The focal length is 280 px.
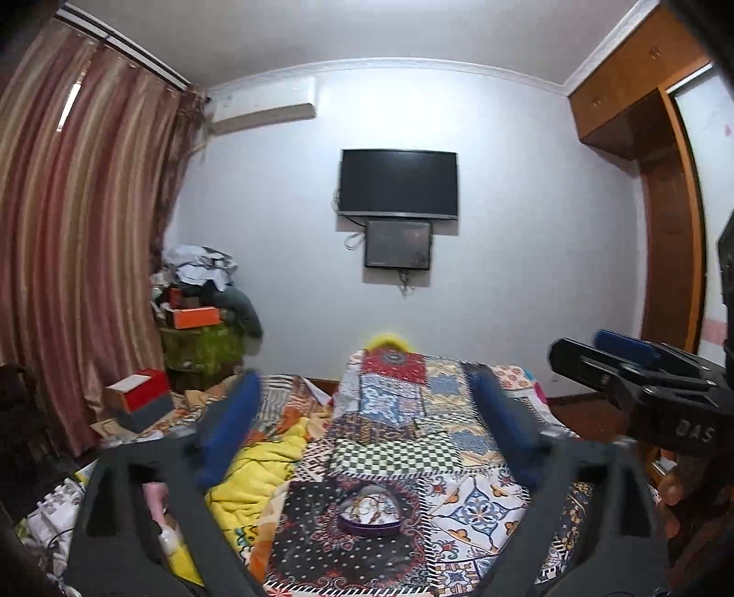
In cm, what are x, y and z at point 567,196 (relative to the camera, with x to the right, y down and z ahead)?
(141.8, -70.9, 154.3)

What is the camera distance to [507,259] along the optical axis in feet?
5.39

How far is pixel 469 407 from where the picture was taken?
833mm

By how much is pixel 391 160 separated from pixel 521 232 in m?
0.95

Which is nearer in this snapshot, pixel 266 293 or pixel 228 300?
pixel 228 300

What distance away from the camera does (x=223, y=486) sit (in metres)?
0.43

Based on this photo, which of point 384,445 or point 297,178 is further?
point 297,178

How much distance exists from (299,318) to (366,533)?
1582 millimetres

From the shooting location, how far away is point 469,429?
64.6 centimetres

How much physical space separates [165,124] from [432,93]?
1.98 metres

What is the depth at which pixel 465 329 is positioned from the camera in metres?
1.73

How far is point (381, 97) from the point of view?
1602mm

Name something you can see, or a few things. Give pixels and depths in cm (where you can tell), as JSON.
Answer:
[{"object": "wooden wardrobe", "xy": [642, 92]}, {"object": "bed", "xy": [413, 413], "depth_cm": 81.3}]

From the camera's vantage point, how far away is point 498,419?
0.09 metres

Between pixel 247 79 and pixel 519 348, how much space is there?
9.473 ft

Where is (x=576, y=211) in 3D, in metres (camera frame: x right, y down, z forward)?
(1.490, -0.606, 1.545)

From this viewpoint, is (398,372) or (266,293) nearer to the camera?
(398,372)

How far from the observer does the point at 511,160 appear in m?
1.57
